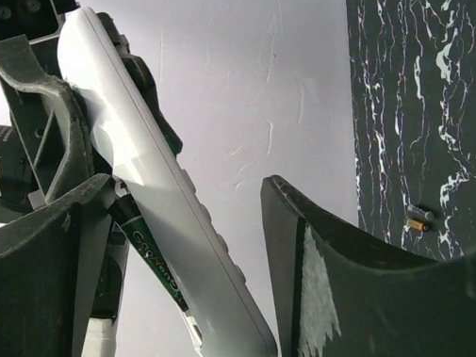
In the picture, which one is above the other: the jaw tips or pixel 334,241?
The jaw tips
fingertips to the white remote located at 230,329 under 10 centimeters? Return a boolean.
True
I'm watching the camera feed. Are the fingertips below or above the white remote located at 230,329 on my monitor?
Above
